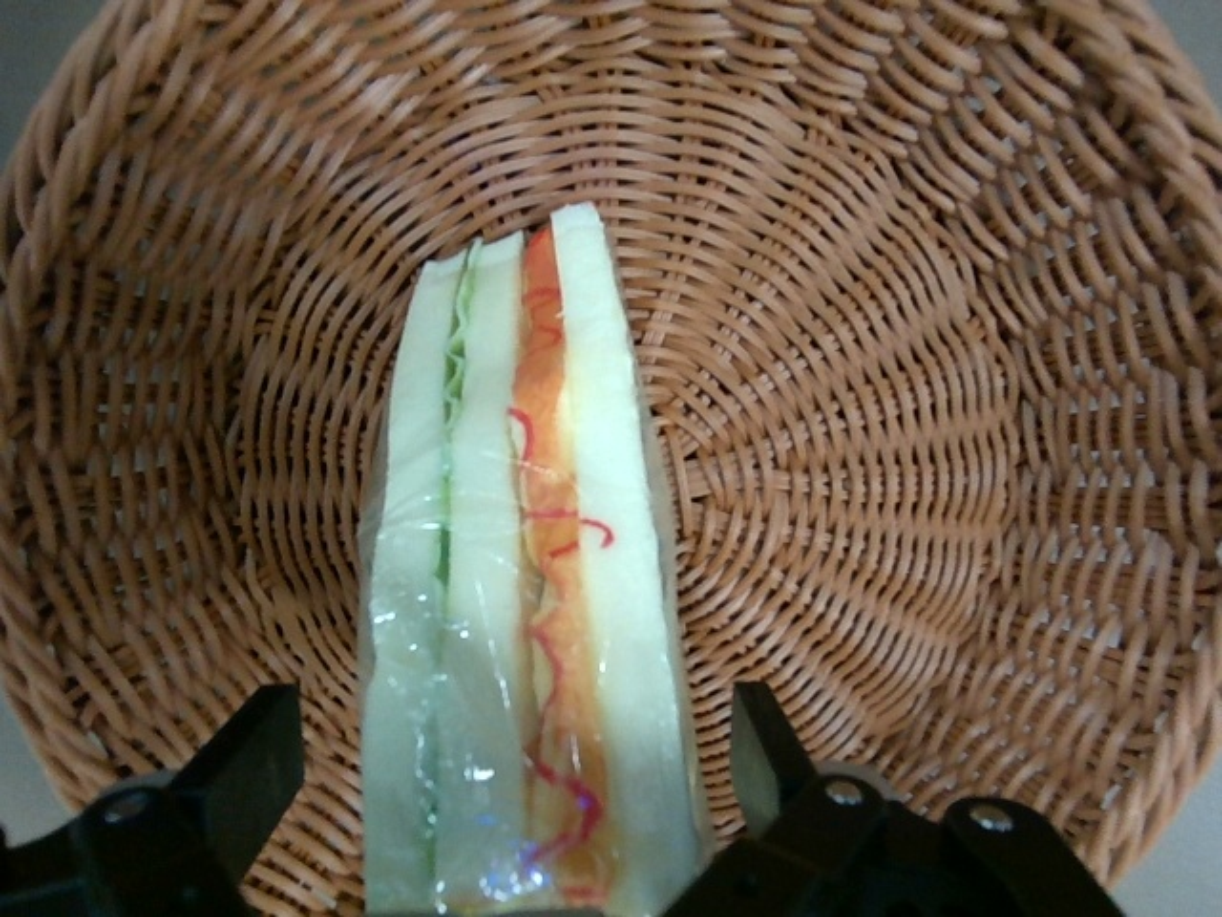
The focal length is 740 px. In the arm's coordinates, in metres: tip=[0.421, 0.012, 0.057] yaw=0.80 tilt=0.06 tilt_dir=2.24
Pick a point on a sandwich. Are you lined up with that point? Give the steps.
Sandwich: pixel (518, 554)
Spot straight below the gripper: (561, 705)
Error right in the picture: about -0.004 m
Error up in the picture: about 0.042 m
Picture right, in the arm's axes = (cos(yaw), sin(yaw)) = (cos(0.80), sin(0.80)) = (0.697, 0.717)
Picture up, in the arm's axes = (-sin(yaw), cos(yaw)) = (-0.717, 0.697)
Move = error right * picture right + error up * picture up = -0.004 * (0.697, 0.717) + 0.042 * (-0.717, 0.697) = (-0.033, 0.026) m
Goal = tip + move = (0.421, 0.012) + (-0.033, 0.026) = (0.388, 0.038) m
Distance to move = sqrt((-0.033)^2 + 0.026^2) = 0.042 m
Lined up (within 0.02 m)? 0.042 >= 0.02, so no
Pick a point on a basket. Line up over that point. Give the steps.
Basket: pixel (917, 383)
Spot straight below the gripper: (561, 705)
Error right in the picture: about 0.094 m
Error up in the picture: about 0.070 m
Picture right, in the arm's axes = (cos(yaw), sin(yaw)) = (cos(0.80), sin(0.80)) = (0.697, 0.717)
Picture up, in the arm's axes = (-sin(yaw), cos(yaw)) = (-0.717, 0.697)
Move = error right * picture right + error up * picture up = 0.094 * (0.697, 0.717) + 0.070 * (-0.717, 0.697) = (0.015, 0.116) m
Goal = tip + move = (0.421, 0.012) + (0.015, 0.116) = (0.436, 0.128) m
Distance to move = sqrt(0.015^2 + 0.116^2) = 0.117 m
Lined up before the move (within 0.02 m)? 0.117 >= 0.02, so no
